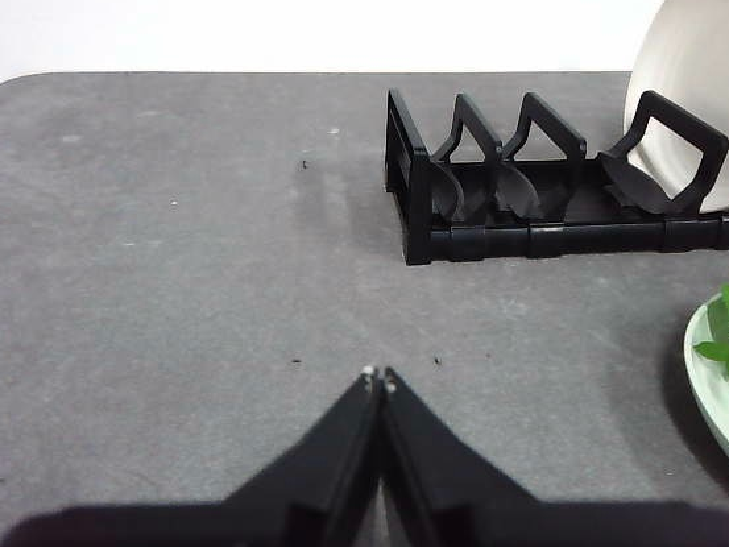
- foreground pick, pixel x=195, y=87 vs pixel x=4, y=239: pixel x=4, y=239
- pixel x=699, y=436 camera depth: 272 mm
- distance from camera to pixel x=704, y=219: 395 mm
- camera-to-pixel x=709, y=131 distance: 381 mm
- camera depth of pixel x=537, y=410: 284 mm
- pixel x=537, y=410 to pixel x=704, y=219 straight line: 208 mm
- lens-to-pixel x=522, y=381 distance: 300 mm
